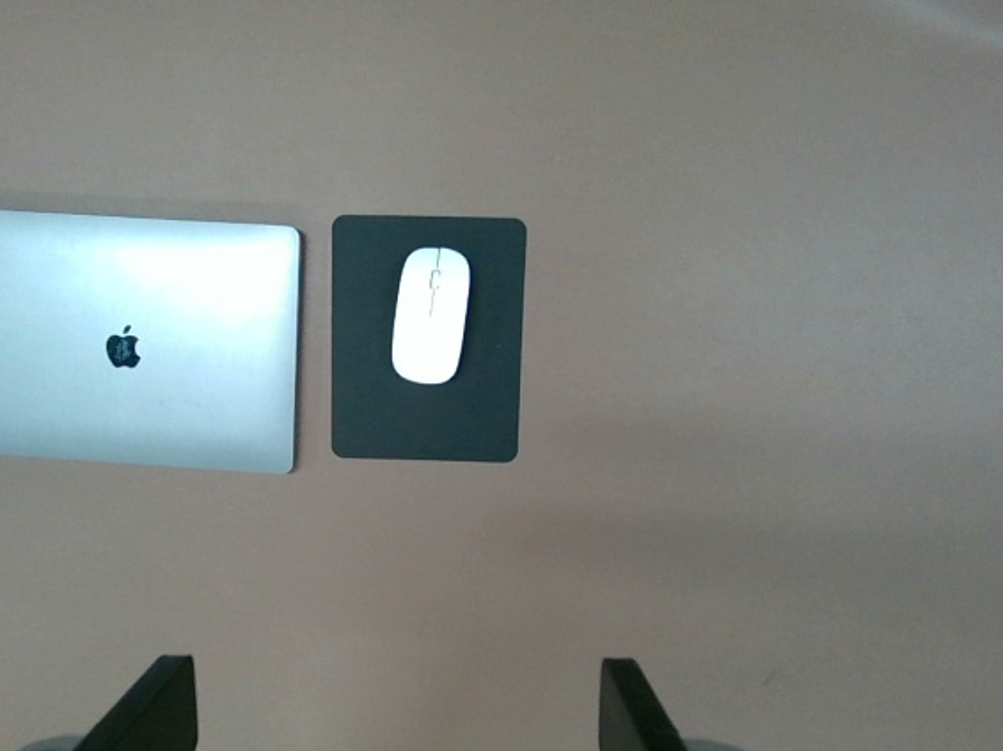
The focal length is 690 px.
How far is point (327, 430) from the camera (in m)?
0.61
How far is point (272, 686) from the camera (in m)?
0.65
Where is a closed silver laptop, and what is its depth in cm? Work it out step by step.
Pixel: (47, 355)
Edge pixels: (112, 463), (126, 216)
Apparent size = sqrt((126 - 112)**2 + (463 - 216)**2) = 247 px
Physical size ~ 21.4 cm
Distance = focal length * physical size / apparent size = 690 * 21.4 / 247 = 59.8 cm
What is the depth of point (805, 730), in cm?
64.5
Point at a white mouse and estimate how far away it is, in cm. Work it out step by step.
Pixel: (432, 318)
Edge pixels: (421, 382), (440, 248)
Apparent size = sqrt((440 - 421)**2 + (382 - 248)**2) = 135 px
Physical size ~ 11.1 cm
Distance = focal length * physical size / apparent size = 690 * 11.1 / 135 = 56.7 cm
